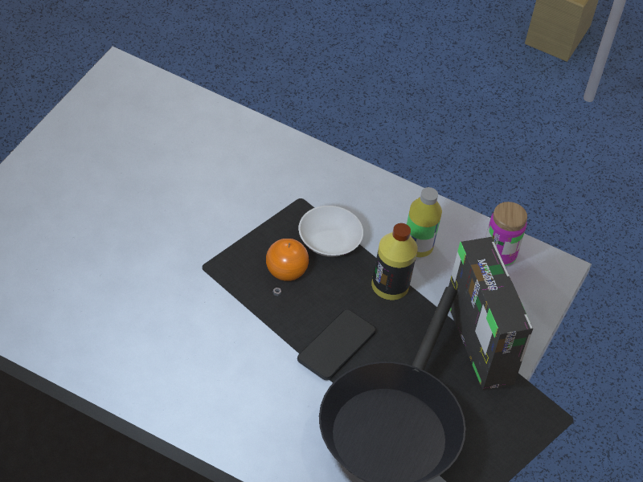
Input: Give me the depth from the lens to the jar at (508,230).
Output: 2.7 m.
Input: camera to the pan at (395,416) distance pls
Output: 2.6 m.
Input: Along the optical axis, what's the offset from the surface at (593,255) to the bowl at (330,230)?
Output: -0.9 m.
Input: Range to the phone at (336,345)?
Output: 2.6 m.
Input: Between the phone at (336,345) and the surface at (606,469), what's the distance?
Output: 1.0 m.
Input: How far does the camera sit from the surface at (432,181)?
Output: 3.8 m.
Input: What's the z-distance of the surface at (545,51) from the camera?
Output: 4.2 m.
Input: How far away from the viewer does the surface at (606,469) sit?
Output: 3.3 m.
